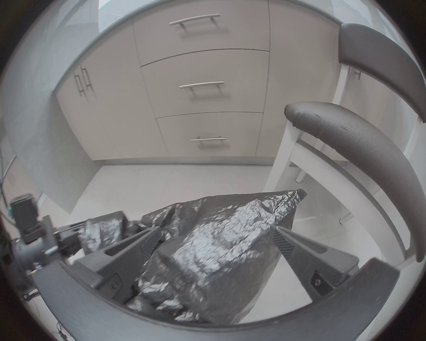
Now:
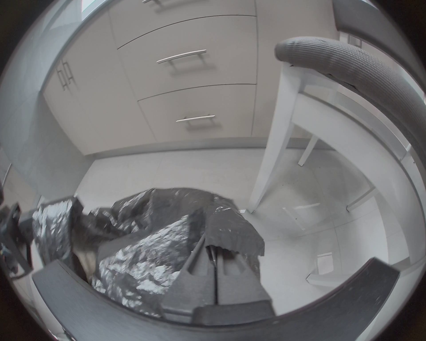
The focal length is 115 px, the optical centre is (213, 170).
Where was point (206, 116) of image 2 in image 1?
[218, 138]
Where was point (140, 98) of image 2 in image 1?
[159, 115]
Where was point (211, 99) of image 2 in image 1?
[223, 123]
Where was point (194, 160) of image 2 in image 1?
[203, 174]
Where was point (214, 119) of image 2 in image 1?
[224, 141]
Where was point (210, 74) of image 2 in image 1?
[224, 102]
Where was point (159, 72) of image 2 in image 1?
[179, 95]
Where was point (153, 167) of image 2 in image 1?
[163, 178]
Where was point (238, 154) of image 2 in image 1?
[242, 171]
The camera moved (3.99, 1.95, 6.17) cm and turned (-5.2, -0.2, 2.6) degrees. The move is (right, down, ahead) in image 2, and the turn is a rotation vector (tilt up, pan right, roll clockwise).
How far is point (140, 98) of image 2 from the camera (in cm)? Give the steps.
Same point in image 1: (159, 115)
Lens distortion: too large to triangulate
Depth ≈ 35.5 cm
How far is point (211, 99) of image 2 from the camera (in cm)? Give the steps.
Same point in image 1: (223, 123)
Lens distortion: too large to triangulate
Depth ≈ 37.2 cm
